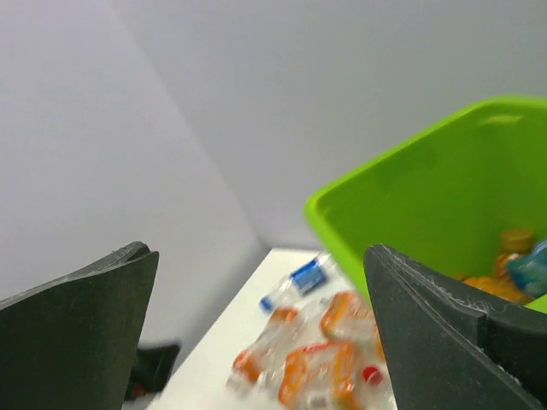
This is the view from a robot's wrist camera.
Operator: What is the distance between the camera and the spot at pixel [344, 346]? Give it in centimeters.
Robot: 64.9 cm
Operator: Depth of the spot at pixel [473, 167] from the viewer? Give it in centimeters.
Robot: 50.0 cm
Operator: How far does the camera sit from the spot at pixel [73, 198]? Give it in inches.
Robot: 29.9 in
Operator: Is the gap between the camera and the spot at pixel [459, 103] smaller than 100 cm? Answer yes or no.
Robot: yes
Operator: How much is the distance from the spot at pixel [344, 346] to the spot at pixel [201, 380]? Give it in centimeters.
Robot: 36.2 cm
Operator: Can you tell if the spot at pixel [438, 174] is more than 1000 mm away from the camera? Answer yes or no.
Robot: no
